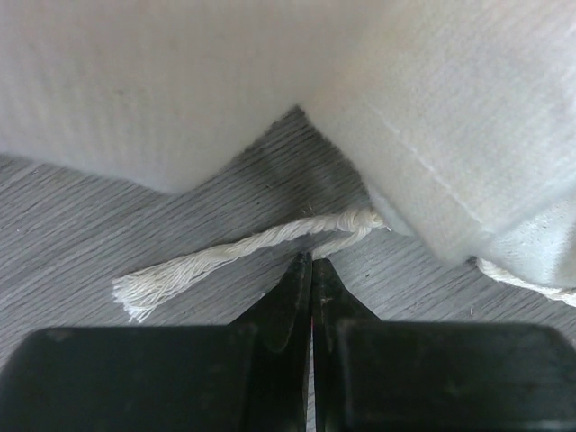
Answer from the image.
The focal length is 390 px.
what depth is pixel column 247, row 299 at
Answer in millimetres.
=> 157mm
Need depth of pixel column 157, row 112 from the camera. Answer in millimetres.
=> 42mm
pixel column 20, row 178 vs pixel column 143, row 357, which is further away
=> Pixel column 20, row 178
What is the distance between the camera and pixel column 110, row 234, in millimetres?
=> 156mm
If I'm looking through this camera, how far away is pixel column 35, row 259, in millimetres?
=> 157mm
